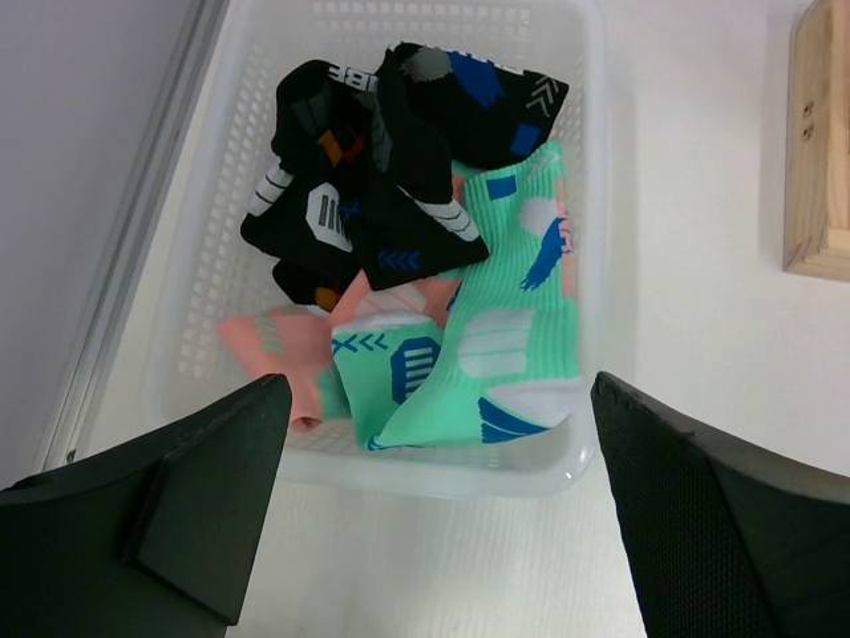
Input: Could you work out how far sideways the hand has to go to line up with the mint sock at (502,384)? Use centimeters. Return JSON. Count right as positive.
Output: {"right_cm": 3.6}
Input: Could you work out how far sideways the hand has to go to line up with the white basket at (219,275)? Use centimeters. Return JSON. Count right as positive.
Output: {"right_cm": -14.6}
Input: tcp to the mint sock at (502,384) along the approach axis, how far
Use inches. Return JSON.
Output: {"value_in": 2.8}
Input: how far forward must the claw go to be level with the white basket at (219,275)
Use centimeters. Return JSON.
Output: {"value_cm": 16.5}
